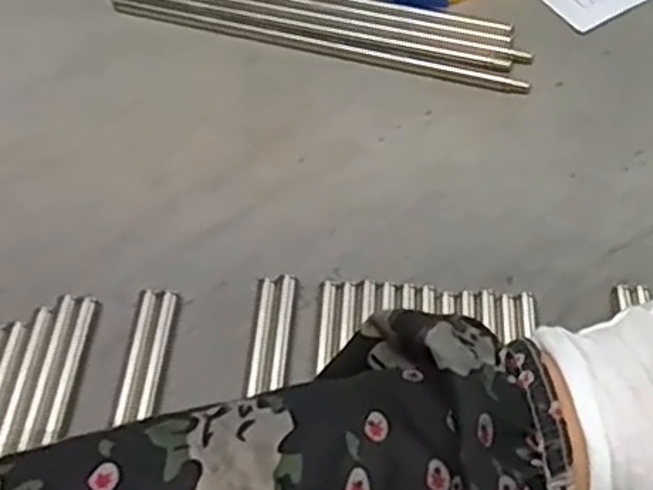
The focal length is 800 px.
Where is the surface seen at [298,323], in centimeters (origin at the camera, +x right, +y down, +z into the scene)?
(-0.8, 3.0, 34.1)

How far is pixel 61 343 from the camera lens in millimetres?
357

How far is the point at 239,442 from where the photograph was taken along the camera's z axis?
0.235 m

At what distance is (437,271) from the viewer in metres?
0.337

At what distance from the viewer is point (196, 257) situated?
368 mm

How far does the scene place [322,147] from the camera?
388 mm

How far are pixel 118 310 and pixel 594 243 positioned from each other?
195mm

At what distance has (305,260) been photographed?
13.93 inches

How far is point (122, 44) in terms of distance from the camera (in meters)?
0.451

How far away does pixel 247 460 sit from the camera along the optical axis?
0.756 ft

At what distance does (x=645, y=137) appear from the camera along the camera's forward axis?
0.344m

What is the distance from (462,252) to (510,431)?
0.394 feet

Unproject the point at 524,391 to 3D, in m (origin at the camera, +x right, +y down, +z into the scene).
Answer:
(0.059, 0.044, 0.240)

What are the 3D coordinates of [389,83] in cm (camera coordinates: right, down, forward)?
(3.1, -7.9, 39.3)

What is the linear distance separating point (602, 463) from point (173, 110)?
0.273 metres

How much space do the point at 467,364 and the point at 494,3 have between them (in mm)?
247

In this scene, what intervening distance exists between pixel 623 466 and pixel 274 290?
6.46 inches
